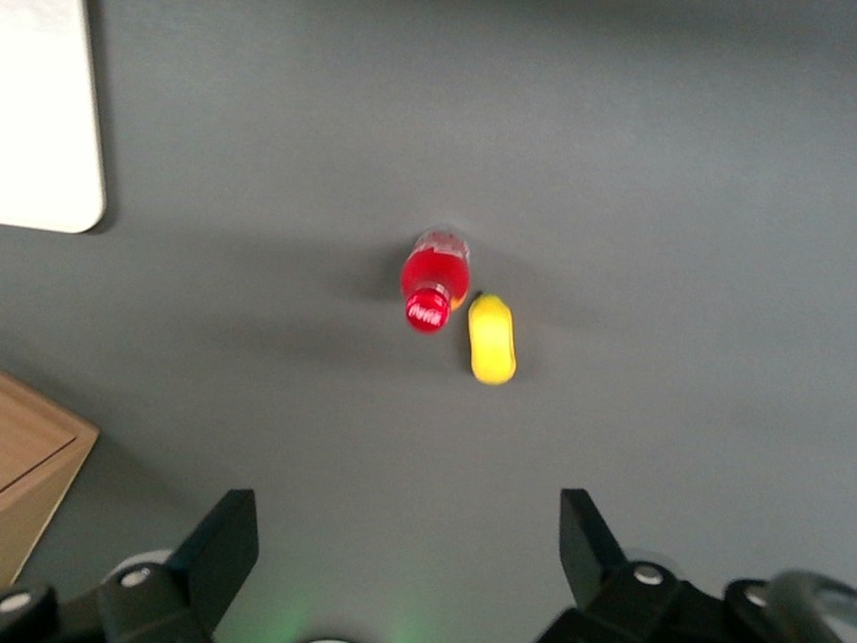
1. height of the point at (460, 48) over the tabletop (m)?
0.000 metres.
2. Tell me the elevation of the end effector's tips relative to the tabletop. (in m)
0.348 metres.
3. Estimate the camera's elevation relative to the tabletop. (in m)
0.478 metres.
